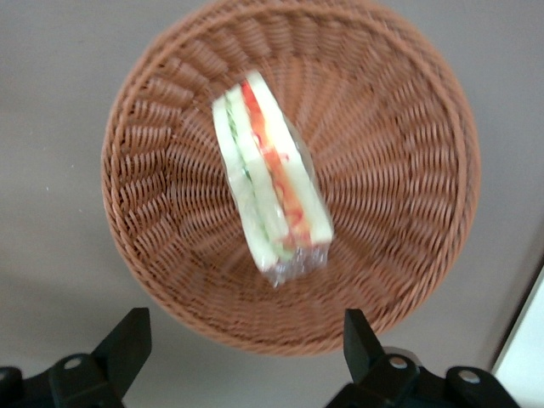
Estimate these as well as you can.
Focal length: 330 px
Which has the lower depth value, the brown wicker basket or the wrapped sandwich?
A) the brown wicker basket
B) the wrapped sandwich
B
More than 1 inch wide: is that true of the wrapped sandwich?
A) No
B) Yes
B
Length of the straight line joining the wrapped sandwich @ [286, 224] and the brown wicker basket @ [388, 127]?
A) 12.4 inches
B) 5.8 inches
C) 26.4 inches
B
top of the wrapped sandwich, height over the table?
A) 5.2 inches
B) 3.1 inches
A
